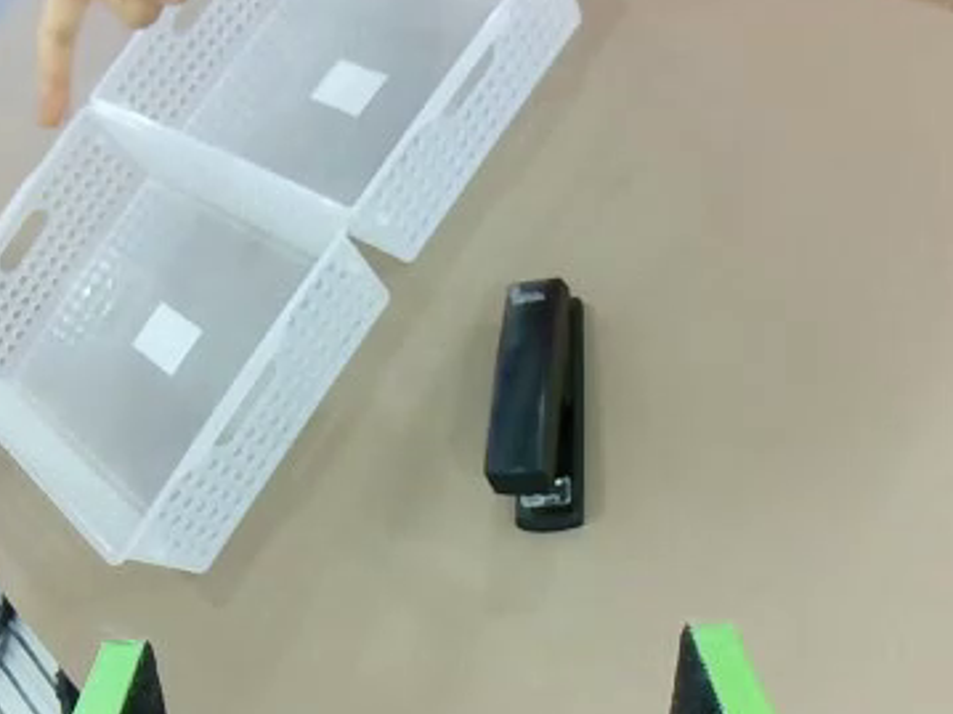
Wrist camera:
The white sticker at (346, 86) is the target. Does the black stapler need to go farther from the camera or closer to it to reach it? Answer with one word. Farther
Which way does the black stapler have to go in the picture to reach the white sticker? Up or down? Up
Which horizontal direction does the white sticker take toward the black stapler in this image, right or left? Right
